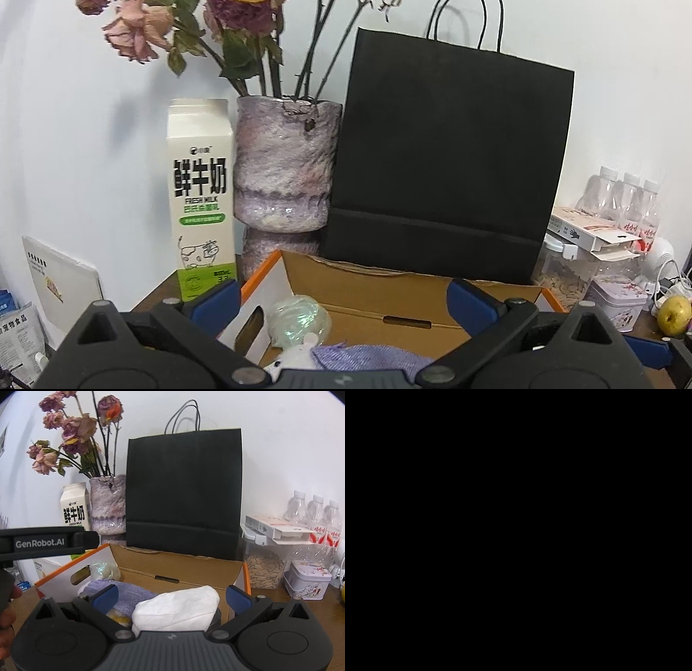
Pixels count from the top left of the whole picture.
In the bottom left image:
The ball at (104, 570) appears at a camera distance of 0.29 m.
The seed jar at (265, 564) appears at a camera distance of 0.30 m.
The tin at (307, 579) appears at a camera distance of 0.24 m.
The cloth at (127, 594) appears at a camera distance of 0.23 m.
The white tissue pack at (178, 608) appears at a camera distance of 0.18 m.
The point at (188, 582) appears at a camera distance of 0.35 m.
